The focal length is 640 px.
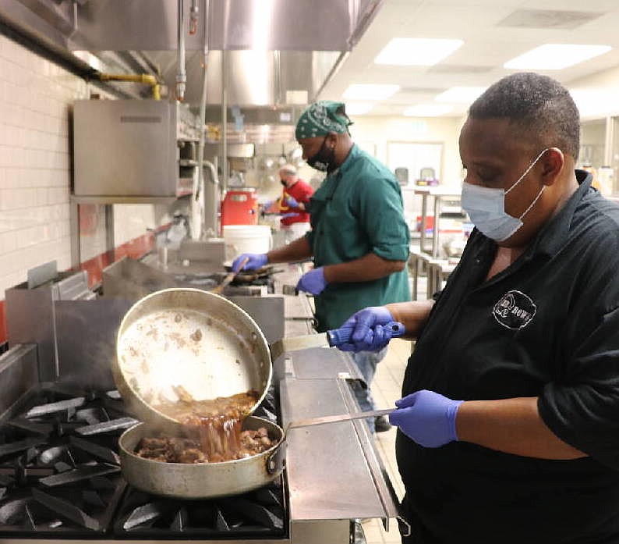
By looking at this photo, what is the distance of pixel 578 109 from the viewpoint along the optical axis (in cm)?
116

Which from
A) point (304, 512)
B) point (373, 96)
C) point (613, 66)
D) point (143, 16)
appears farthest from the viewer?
point (373, 96)

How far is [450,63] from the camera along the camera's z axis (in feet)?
26.2

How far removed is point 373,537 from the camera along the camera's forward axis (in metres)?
2.92

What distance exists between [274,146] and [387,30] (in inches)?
215

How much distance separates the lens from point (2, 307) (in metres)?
2.11

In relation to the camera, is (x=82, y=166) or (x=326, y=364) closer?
(x=326, y=364)

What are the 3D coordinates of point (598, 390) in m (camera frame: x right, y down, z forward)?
(0.45, 0.18, 0.99)

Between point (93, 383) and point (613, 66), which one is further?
point (613, 66)

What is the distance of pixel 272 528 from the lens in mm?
1173

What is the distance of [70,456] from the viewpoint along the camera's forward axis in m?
1.49

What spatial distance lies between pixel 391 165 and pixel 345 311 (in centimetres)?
1266

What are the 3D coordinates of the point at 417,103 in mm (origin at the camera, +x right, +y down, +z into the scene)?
(2090, -3260, 12305)

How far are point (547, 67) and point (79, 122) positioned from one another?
7.01 m

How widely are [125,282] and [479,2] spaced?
4.20 metres

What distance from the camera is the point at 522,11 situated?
551 cm

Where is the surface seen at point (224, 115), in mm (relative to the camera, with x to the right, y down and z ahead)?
(-505, -930, 3793)

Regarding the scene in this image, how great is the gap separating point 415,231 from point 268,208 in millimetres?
2331

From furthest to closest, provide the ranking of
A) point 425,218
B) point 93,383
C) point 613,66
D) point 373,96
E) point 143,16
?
point 373,96 > point 613,66 > point 425,218 > point 143,16 > point 93,383

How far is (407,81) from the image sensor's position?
9539 millimetres

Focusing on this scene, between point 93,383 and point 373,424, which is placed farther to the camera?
point 373,424

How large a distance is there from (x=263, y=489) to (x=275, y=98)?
3835mm

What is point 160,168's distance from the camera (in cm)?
301
